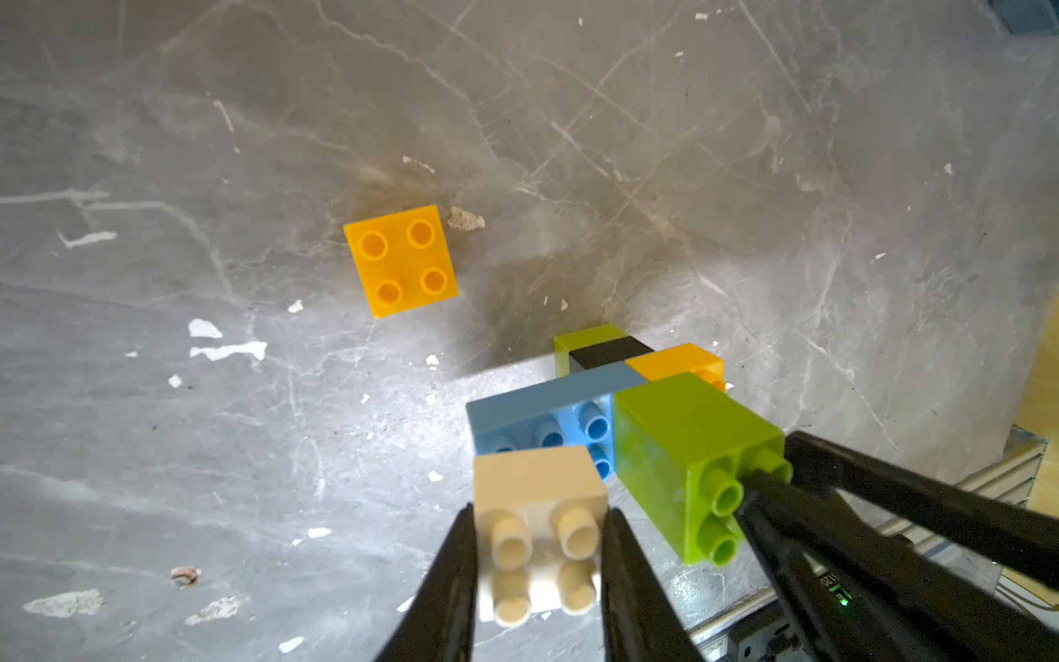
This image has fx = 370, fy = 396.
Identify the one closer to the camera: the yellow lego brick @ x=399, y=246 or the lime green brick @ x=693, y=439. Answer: The lime green brick
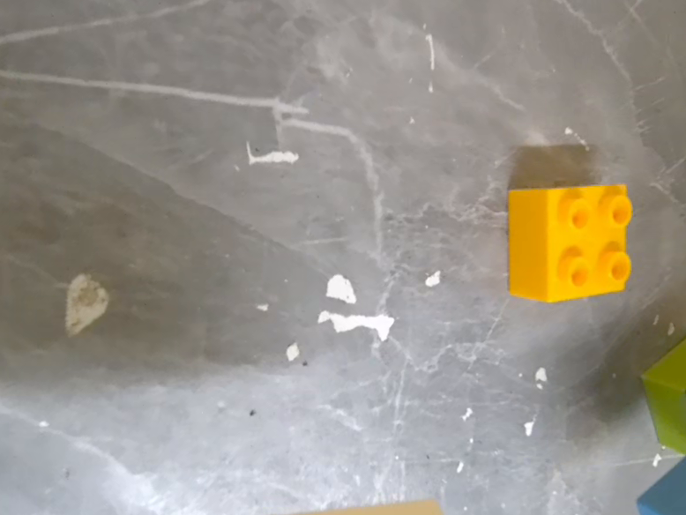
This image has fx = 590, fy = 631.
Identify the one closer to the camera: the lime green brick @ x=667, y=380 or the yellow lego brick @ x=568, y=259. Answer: The yellow lego brick
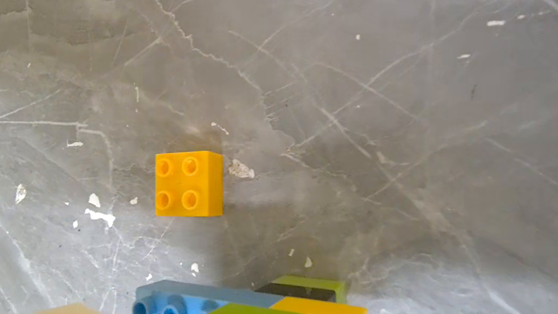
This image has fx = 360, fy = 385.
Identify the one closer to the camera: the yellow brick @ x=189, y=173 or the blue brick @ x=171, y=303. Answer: The blue brick
